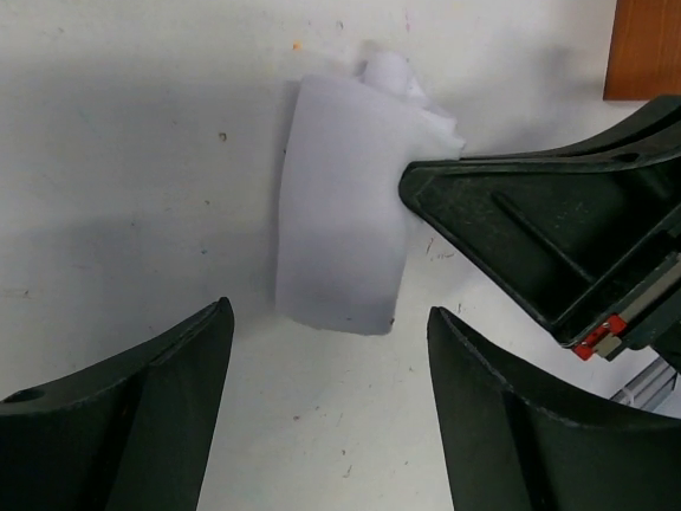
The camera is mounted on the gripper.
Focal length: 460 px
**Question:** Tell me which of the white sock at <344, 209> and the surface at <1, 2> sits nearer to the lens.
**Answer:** The surface at <1, 2> is closer.

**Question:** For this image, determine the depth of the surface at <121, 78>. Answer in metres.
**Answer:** Roughly 0.14 metres from the viewpoint.

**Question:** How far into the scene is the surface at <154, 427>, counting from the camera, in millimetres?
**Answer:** It's roughly 91 millimetres from the lens.

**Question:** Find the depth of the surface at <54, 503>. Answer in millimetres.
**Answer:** I'd estimate 64 millimetres.

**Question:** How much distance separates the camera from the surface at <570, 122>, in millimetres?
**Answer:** Roughly 299 millimetres from the viewpoint.

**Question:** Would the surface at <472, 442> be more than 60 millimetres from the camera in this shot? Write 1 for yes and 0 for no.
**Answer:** 1

